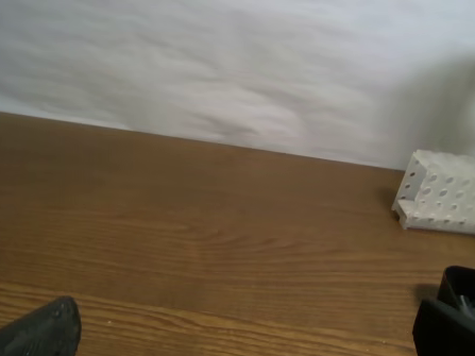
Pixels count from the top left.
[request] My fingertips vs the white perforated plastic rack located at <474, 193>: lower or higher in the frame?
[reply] Lower
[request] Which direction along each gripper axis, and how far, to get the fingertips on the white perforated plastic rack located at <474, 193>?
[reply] Right 28.4 centimetres / down 12.1 centimetres / forward 32.7 centimetres
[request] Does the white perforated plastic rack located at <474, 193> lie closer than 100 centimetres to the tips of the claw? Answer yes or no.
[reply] Yes
